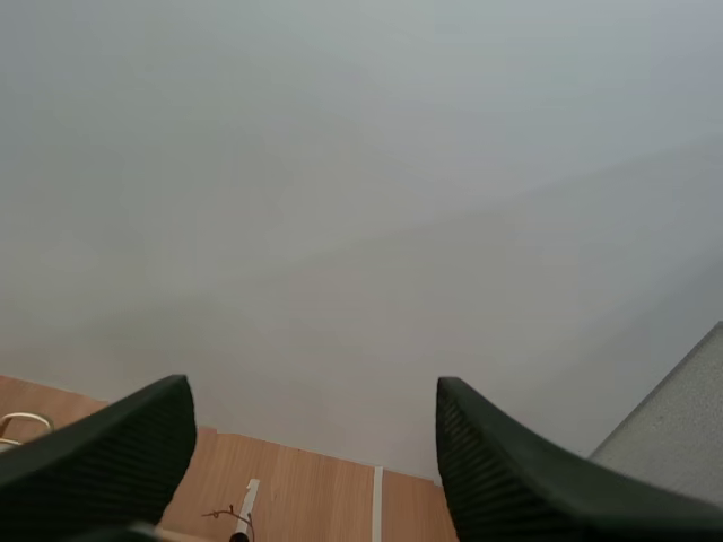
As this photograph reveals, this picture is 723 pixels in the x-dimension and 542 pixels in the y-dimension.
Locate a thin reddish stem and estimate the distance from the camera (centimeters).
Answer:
[229,512], 51.1 centimeters

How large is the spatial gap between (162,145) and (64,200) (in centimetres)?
12.4

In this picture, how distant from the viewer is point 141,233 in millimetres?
429

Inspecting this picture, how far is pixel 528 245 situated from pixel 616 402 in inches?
10.31

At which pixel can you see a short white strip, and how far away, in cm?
(250, 498), 53.1 cm

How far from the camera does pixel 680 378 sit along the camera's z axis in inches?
19.34

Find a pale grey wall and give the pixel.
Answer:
(362, 169)

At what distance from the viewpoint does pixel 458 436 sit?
96 mm

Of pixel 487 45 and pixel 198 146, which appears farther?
pixel 198 146

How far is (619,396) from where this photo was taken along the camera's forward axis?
0.52m

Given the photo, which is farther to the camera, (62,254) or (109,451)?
(62,254)

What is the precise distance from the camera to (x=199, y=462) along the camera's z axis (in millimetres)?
548

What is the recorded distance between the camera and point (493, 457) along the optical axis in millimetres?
76

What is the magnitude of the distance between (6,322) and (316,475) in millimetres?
422

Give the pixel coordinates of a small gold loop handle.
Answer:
(17, 424)

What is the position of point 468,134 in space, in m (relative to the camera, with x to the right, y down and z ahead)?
(0.086, -0.116, 0.360)

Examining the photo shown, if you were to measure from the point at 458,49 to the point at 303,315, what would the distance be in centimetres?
29.3

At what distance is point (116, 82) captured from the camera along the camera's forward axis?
35.1 centimetres

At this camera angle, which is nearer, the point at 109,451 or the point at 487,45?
the point at 109,451

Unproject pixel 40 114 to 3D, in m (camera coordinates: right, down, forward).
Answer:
(-0.277, -0.138, 0.370)

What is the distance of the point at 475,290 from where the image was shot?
1.459 ft
